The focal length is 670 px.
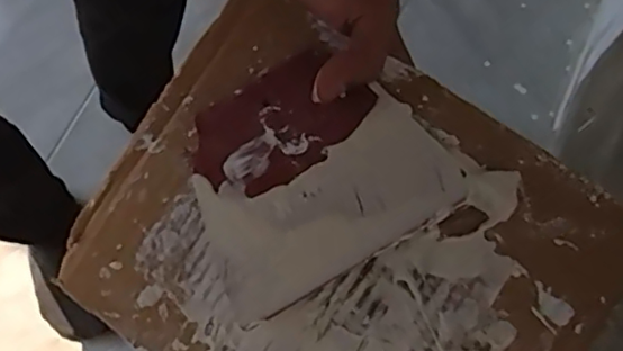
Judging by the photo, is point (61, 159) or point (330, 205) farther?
point (61, 159)

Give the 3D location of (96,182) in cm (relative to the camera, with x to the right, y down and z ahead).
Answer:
(-33.8, 1.1, 104.5)

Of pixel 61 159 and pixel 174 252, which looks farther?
pixel 61 159

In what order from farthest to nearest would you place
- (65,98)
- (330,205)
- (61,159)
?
(65,98) → (61,159) → (330,205)

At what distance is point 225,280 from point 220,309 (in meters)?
0.019

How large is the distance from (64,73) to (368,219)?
3.203ft

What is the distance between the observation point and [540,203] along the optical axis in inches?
12.53

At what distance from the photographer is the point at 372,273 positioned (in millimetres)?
320

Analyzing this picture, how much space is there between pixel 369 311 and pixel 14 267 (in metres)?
0.825

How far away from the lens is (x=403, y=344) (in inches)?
12.55

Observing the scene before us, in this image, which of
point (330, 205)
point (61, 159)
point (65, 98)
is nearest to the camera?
point (330, 205)

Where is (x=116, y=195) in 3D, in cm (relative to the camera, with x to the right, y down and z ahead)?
(-10.0, 1.0, 34.3)

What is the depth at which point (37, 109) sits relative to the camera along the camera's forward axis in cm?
112.6

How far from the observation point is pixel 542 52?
45.02 inches

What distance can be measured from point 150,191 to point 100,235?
0.034 metres

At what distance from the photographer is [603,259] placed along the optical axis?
1.029ft

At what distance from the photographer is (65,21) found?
1.170 meters

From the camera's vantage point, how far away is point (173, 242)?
333mm

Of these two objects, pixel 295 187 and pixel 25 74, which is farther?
pixel 25 74

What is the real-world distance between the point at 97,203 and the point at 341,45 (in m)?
0.150

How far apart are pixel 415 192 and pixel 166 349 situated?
145mm

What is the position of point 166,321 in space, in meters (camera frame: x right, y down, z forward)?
(-0.072, 0.073, 0.332)

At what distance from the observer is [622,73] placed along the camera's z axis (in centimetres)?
82.2
